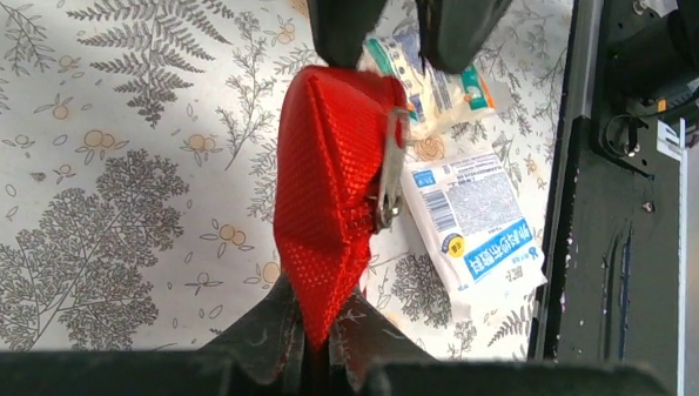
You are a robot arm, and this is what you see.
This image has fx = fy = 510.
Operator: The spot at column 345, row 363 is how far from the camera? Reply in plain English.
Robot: The range from the camera to the spot at column 345, row 363 is 2.9 inches.
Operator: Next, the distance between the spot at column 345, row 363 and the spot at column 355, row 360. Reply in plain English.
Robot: The spot at column 345, row 363 and the spot at column 355, row 360 are 0.1 inches apart.
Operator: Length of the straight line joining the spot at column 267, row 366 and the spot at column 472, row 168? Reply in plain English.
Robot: In the real scene, the spot at column 267, row 366 and the spot at column 472, row 168 are separated by 12.7 inches, point to point.
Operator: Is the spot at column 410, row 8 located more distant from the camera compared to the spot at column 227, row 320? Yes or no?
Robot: yes
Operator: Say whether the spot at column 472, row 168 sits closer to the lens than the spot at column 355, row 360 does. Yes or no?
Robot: no
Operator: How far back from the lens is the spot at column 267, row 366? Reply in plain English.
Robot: The distance from the camera to the spot at column 267, row 366 is 2.8 inches.
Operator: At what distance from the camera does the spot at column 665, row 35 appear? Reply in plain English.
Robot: The distance between the camera and the spot at column 665, row 35 comes out to 17.3 inches.
